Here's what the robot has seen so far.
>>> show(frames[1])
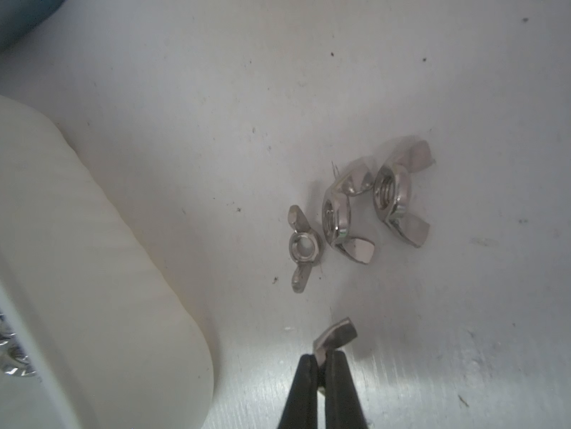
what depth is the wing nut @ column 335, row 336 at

10.1 cm

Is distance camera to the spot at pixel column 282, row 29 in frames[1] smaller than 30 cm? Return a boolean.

true

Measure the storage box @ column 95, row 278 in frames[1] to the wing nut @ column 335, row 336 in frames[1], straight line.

10.0 cm

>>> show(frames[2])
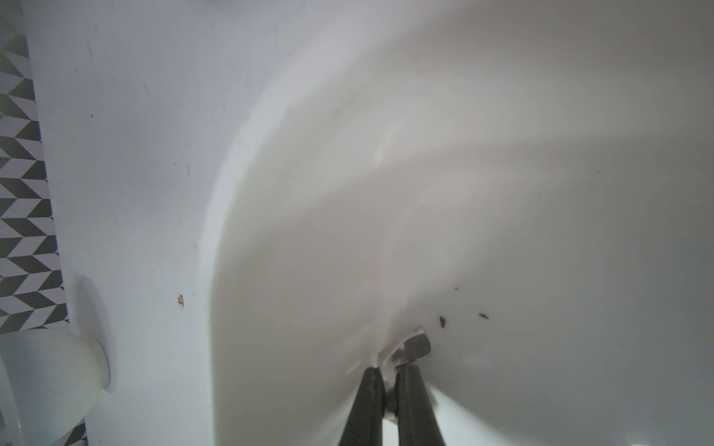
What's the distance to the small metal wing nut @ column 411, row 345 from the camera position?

10.0 cm

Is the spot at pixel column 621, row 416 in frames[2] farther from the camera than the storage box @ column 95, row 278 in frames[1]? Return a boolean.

false

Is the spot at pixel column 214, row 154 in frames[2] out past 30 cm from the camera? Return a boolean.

false

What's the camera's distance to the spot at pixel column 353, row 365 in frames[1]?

10.3 cm

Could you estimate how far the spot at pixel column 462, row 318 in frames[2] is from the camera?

9.0 cm

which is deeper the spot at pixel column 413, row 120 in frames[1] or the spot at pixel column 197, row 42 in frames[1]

the spot at pixel column 197, row 42 in frames[1]

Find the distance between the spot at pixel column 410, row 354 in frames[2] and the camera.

10.1 cm

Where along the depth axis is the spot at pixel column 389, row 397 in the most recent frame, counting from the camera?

9.2 cm

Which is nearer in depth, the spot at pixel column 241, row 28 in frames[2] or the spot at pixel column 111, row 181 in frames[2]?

the spot at pixel column 241, row 28 in frames[2]

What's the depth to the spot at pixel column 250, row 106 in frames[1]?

12.0 cm

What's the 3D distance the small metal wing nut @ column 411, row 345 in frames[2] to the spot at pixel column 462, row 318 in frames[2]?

2.4 cm

